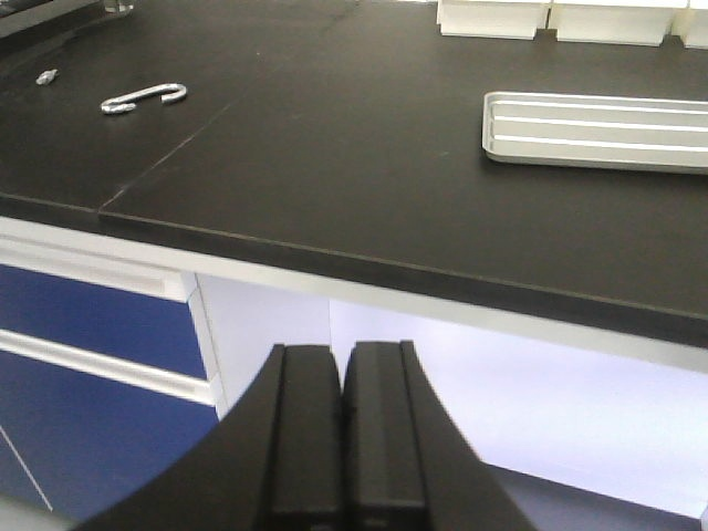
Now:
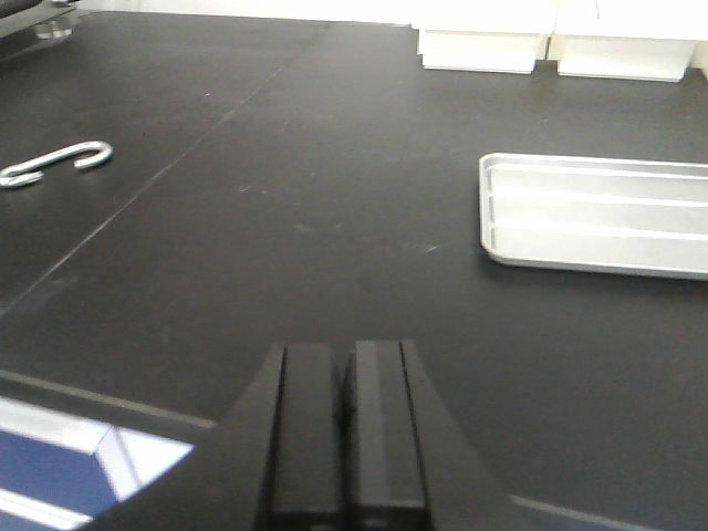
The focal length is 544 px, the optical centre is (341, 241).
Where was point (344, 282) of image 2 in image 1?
[377, 172]
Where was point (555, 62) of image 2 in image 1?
[554, 30]
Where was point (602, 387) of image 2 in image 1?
[562, 228]
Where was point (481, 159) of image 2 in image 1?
[485, 96]
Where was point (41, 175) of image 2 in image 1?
[134, 105]
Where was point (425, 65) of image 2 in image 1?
[442, 33]
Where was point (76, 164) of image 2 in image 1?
[162, 98]
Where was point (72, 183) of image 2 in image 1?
[157, 112]
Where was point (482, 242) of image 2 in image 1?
[483, 147]
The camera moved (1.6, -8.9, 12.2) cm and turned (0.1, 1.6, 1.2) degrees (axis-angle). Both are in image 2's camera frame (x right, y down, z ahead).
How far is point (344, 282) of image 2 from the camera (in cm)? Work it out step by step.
Match in image 1: (377, 172)
Lens distortion: small
Corrected for the turn = (377, 172) rotated by (-0.1, -1.6, -1.2) degrees = (360, 172)
Parallax in y = 172 - 282 = -110 px
Pixels from centre = 172 - 241 = -69 px
Depth = (focal length * move down - pixels from centre * move ahead) / parallax = (544 * (-8.9) - (-69) * 12.2) / (-110) = (-4841.6 - (-841.8)) / (-110) = -3999.8 / (-110) = 36.4 cm
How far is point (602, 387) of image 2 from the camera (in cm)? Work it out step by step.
Match in image 1: (562, 228)
Lens distortion: small
Corrected for the turn = (562, 228) rotated by (-0.1, -1.6, -1.2) degrees = (544, 225)
Parallax in y = 225 - 387 = -162 px
Pixels from centre = 225 - 241 = -16 px
Depth = (focal length * move down - pixels from centre * move ahead) / parallax = (544 * (-8.9) - (-16) * 12.2) / (-162) = (-4841.6 - (-195.2)) / (-162) = -4646.4 / (-162) = 28.7 cm
